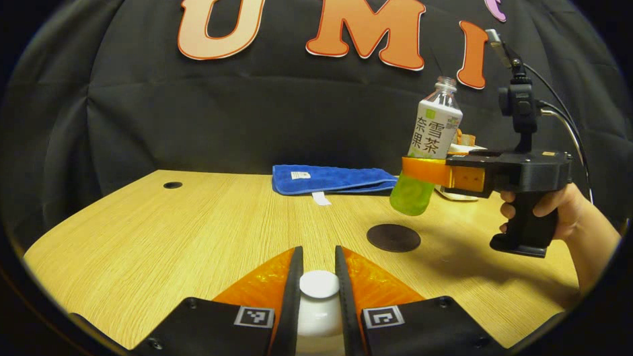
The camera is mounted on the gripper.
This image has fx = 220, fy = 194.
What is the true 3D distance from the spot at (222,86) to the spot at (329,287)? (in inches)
Estimated: 24.5in.

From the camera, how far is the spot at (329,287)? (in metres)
It's roughly 0.107m from the lens.

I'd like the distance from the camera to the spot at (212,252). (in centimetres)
I'd estimate 27.9cm.

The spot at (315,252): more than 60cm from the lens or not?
no

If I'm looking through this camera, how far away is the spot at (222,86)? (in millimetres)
The spot at (222,86) sits about 526mm away.

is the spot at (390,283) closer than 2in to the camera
no

